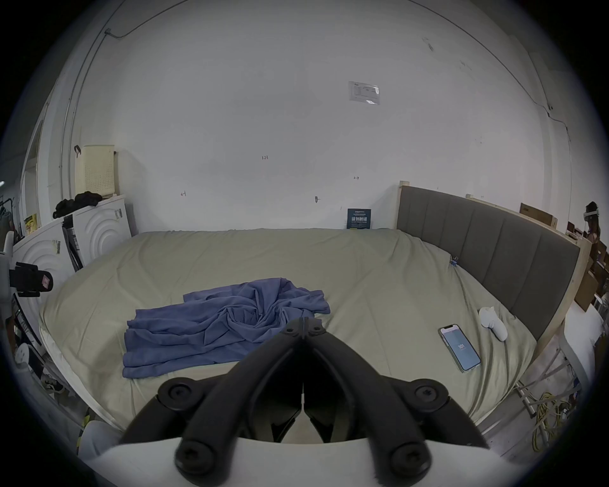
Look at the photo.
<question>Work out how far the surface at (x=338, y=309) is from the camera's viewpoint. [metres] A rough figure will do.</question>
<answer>0.44 metres.</answer>
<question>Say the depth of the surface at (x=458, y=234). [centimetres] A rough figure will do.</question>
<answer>59 centimetres.</answer>
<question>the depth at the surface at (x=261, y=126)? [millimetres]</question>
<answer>990 millimetres.</answer>
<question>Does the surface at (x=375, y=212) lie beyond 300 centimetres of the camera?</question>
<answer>No.</answer>
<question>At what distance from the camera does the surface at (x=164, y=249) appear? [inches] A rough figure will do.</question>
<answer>30 inches.</answer>
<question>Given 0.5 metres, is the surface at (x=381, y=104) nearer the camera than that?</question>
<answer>No.</answer>
